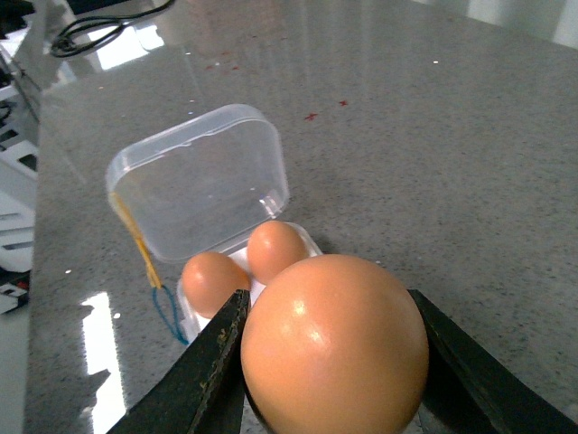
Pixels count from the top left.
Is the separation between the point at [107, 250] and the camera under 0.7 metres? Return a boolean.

True

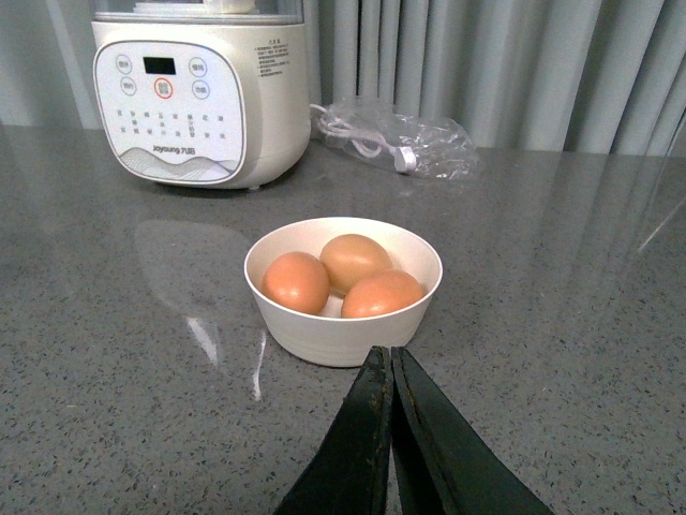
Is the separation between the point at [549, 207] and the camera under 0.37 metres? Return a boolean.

False

